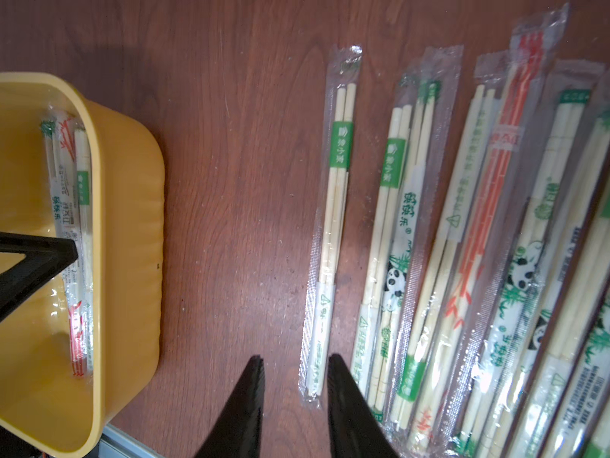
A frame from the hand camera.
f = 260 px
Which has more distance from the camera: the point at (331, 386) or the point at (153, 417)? the point at (153, 417)
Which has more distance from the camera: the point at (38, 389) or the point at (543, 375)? the point at (38, 389)
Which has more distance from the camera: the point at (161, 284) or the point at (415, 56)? the point at (161, 284)
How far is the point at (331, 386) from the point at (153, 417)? 25.0 cm
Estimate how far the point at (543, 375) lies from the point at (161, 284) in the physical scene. 26.1 cm
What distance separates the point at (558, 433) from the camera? 14.5 cm
